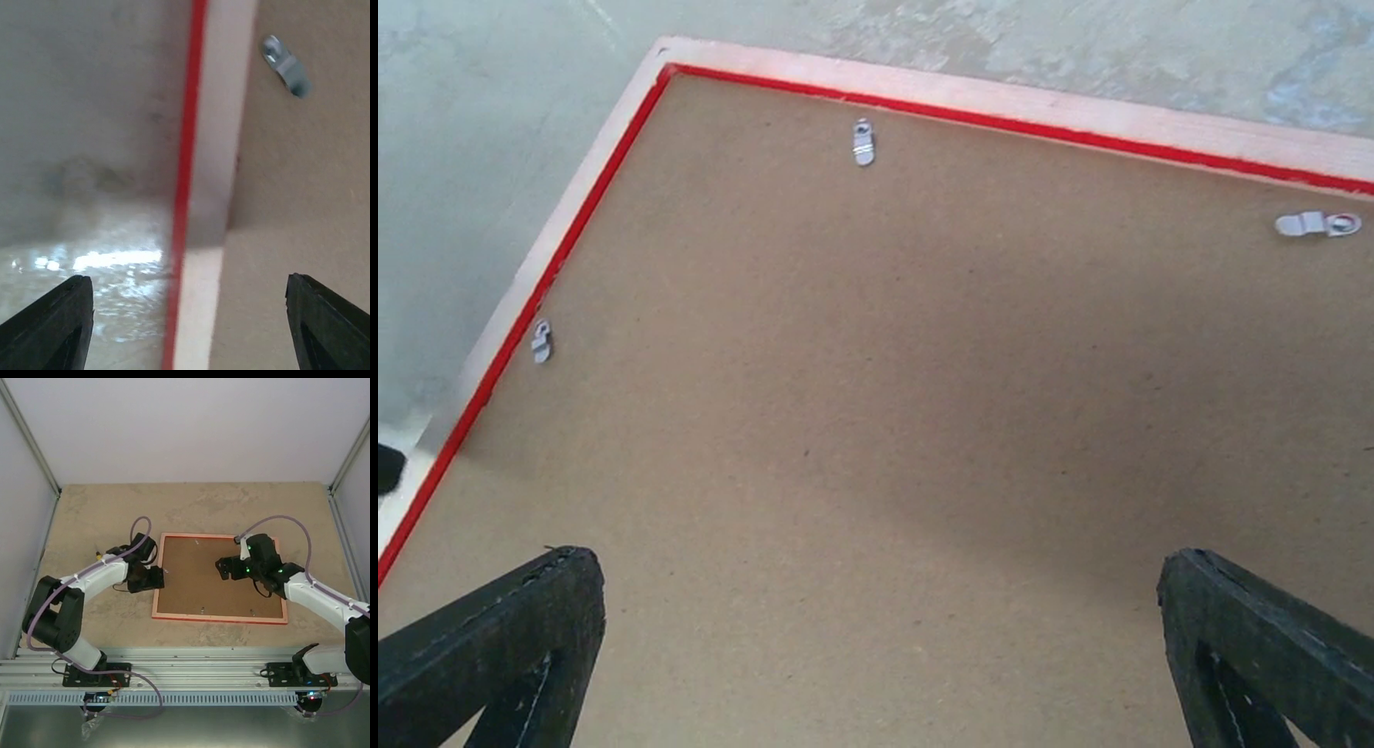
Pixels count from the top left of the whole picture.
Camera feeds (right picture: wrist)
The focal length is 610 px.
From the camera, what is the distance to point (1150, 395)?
19.0 centimetres

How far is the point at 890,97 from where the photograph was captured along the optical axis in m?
0.251

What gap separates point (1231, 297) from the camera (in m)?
0.192

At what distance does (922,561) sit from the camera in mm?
193

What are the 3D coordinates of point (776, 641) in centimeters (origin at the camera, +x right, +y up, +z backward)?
(-3.3, -9.0, -20.1)

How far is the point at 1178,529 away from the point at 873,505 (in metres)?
0.093

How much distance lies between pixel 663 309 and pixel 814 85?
0.118 metres

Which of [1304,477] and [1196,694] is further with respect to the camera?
[1304,477]

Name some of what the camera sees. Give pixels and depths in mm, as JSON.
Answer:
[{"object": "side rail", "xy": [505, 331], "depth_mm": 270}]

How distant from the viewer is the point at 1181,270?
0.200 meters

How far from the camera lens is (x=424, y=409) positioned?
29.5 centimetres

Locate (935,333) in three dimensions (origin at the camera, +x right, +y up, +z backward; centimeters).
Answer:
(2.1, 1.4, -21.7)

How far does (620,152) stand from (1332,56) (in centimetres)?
29.7

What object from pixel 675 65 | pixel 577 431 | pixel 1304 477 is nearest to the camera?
pixel 1304 477

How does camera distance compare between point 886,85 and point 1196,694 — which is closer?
point 1196,694

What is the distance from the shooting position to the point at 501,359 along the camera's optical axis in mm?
269

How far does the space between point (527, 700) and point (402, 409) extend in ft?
0.952

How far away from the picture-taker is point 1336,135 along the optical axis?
0.193m
